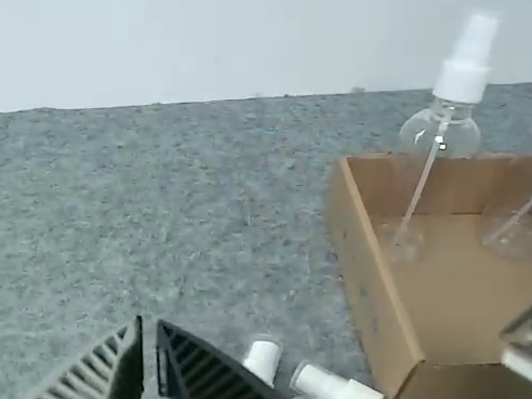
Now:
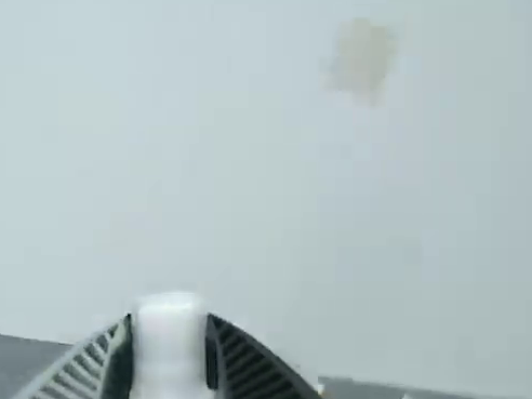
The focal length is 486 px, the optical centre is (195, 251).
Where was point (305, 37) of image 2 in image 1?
out of view
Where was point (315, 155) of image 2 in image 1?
out of view
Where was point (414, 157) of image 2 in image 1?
out of view
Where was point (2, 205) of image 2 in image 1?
out of view
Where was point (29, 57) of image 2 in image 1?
out of view
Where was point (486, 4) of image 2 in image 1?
out of view
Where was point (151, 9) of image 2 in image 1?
out of view
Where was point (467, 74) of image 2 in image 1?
out of view
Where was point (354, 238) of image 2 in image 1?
out of view
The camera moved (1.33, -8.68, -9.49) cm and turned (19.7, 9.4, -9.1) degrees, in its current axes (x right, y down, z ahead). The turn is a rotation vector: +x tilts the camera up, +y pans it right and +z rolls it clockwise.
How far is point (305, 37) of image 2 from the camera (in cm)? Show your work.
In image 1: out of view, so can't triangulate
Estimated depth ≈ 43.0 cm
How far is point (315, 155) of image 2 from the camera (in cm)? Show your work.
In image 1: out of view, so can't triangulate
Estimated depth ≈ 47.4 cm
